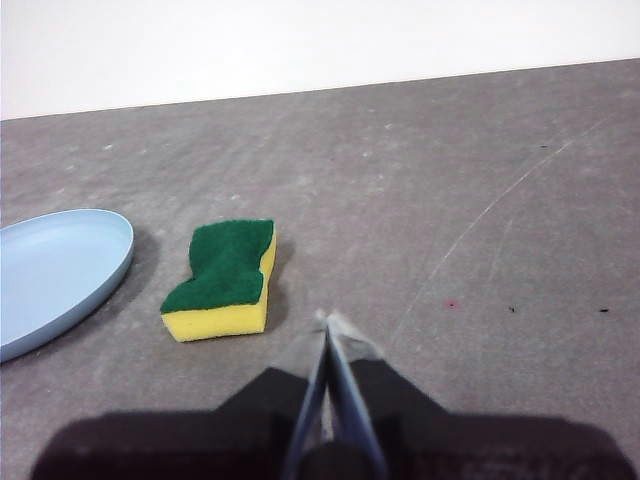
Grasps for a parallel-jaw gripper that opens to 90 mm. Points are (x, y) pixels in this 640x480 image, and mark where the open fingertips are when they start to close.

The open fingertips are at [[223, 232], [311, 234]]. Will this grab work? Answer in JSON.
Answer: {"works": false, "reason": "misses"}

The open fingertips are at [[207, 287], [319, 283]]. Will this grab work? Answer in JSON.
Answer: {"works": false, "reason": "finger_hits_object"}

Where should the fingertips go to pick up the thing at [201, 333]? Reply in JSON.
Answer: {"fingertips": [[184, 278], [282, 284]]}

